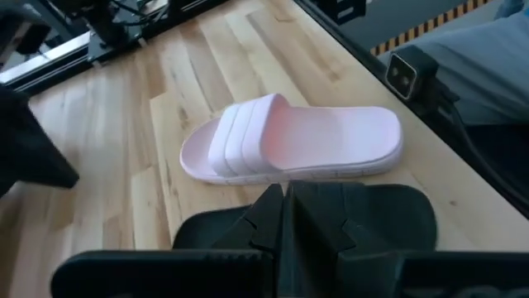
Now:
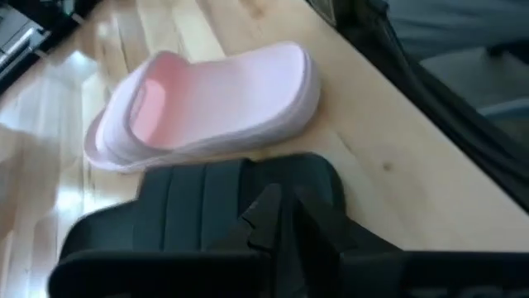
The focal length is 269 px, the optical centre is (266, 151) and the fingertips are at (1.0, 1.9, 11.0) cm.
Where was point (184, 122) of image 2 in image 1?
[289, 150]
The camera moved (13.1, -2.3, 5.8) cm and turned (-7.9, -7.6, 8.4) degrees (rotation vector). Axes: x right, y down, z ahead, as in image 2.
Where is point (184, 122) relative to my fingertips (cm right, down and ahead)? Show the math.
In image 1: (289, 150)
Lens distortion: small
Without the rotation = (289, 150) rotated by (7.9, 7.6, -8.4) degrees = (323, 106)
Shift in x = 323 - 184 = 139 px
Pixels from centre = 323 - 266 = 57 px
Depth = (focal length * move right - pixels from centre * move ahead) / shift = (269 * 13.1 - 57 * 5.8) / 139 = (3523.9 - 330.6) / 139 = 3193.3 / 139 = 23.0 cm
Right of the camera = (x - centre x) * depth / focal length = (184 - 266) * 23.0 / 269 = -7.0 cm
Down from the camera = (y - centre y) * depth / focal length = (122 - 151) * 23.0 / 269 = -2.5 cm
From the fingertips = (right, down, depth) - fingertips = (-7.0, -2.5, 23.0) - (1.0, 1.9, 11.0) = (-8.0, -4.4, 12.0) cm
Between the fingers? no
